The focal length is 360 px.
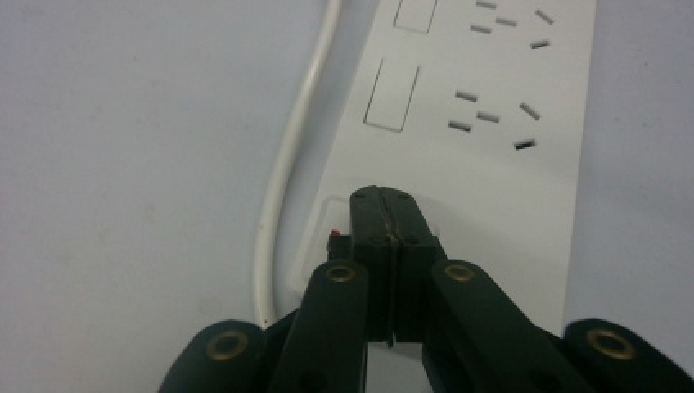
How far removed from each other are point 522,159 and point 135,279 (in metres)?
0.15

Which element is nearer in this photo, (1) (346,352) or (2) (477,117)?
(1) (346,352)

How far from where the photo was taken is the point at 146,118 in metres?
0.15

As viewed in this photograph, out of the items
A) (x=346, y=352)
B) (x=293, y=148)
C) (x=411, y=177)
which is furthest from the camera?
(x=293, y=148)

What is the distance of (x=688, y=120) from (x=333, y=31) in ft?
0.52

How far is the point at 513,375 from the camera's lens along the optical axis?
48 mm

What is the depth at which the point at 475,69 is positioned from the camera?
0.434ft

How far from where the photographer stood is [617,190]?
145 millimetres

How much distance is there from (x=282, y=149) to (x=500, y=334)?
106 mm

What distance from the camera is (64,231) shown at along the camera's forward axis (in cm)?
14.0

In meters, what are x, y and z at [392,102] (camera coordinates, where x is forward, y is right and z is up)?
(0.128, 0.016, 0.034)

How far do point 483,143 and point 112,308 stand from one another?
14.7cm

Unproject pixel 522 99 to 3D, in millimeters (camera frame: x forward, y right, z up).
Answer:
(129, 65, 35)

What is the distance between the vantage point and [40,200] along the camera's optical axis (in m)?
0.14

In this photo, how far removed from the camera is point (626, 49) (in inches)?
6.53

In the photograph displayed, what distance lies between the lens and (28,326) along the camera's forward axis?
12.9cm

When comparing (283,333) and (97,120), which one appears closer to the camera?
(283,333)
